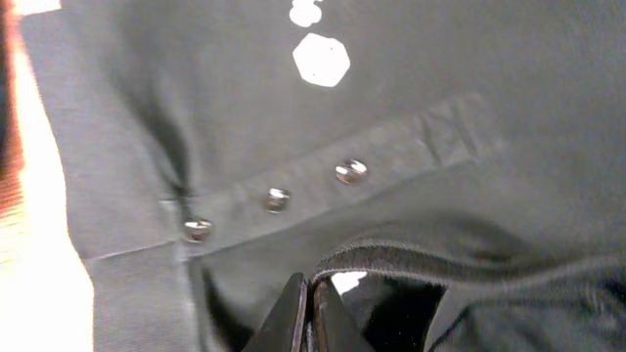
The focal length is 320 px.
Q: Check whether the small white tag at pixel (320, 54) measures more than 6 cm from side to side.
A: no
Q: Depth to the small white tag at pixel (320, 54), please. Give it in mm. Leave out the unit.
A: 150
